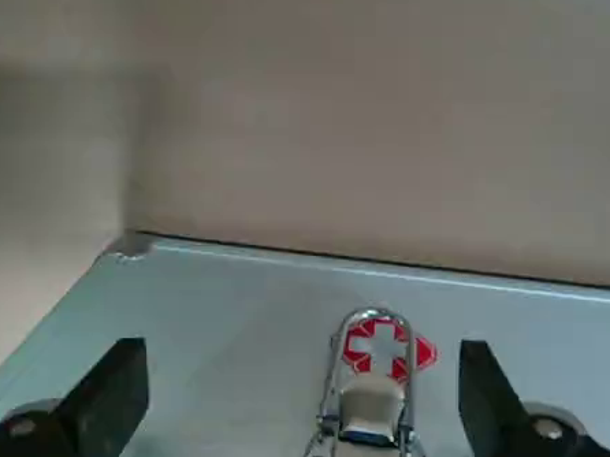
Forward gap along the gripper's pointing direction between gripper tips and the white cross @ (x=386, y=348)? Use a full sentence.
The remaining forward travel before the fingers are even with the white cross @ (x=386, y=348) is 18 mm.
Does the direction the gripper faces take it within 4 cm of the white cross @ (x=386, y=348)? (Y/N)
Y
